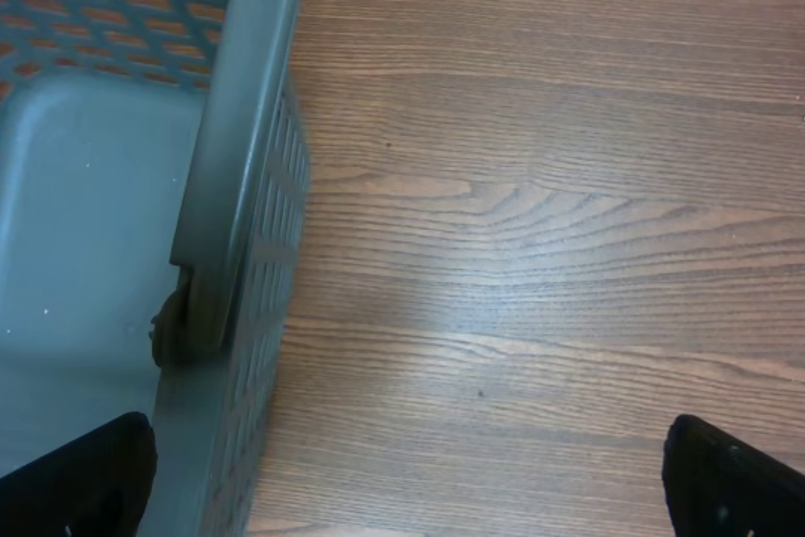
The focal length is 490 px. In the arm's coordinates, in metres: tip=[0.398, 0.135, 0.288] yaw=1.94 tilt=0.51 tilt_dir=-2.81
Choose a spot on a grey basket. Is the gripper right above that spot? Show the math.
Grey basket: pixel (118, 151)
Spot straight below the gripper: (395, 330)
Error right in the image ~ -0.225 m
Error up in the image ~ 0.142 m
Image right, in the arm's axes = (cos(yaw), sin(yaw)) = (cos(1.94), sin(1.94)) = (-0.361, 0.933)
Image up, in the arm's axes = (-sin(yaw), cos(yaw)) = (-0.933, -0.361)
Move = error right * image right + error up * image up = -0.225 * (-0.361, 0.933) + 0.142 * (-0.933, -0.361) = (-0.051, -0.261) m
Target = tip + move = (0.398, 0.135) + (-0.051, -0.261) = (0.347, -0.126) m
Length of the move = sqrt((-0.051)**2 + (-0.261)**2) = 0.266 m
Lined up (within 0.02 m)? 0.266 >= 0.02, so no
